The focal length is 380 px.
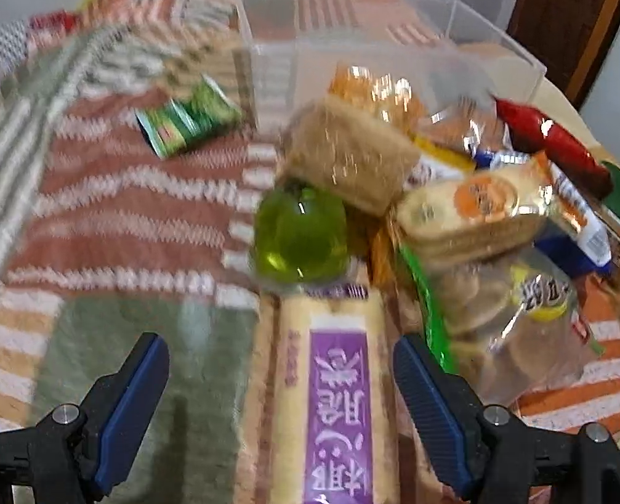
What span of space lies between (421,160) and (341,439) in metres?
0.157

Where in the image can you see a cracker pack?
(473,211)

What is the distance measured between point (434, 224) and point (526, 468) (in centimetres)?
12.2

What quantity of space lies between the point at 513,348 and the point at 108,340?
0.570 ft

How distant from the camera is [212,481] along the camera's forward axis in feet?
0.393

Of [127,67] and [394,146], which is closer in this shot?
[394,146]

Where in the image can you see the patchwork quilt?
(110, 236)

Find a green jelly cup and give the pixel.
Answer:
[300,236]

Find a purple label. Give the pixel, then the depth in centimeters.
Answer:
(337, 396), 12.6 centimeters

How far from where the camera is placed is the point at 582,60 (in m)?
0.991

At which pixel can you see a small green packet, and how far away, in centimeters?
(190, 122), 24.3 centimeters

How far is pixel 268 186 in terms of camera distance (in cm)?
22.8

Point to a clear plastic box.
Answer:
(380, 45)

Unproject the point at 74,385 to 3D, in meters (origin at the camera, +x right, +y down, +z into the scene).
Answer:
(-0.107, 0.063, 0.143)

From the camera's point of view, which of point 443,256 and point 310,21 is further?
point 310,21

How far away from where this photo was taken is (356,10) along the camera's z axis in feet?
1.090

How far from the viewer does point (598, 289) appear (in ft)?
0.642

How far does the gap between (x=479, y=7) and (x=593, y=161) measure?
7.527 feet

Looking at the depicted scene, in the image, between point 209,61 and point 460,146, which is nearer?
point 460,146

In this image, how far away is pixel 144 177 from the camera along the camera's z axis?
0.709ft

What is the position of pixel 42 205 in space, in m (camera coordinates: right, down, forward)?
(-0.199, -0.034, 0.231)

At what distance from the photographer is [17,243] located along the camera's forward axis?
0.207 metres

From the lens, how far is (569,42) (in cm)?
145.4
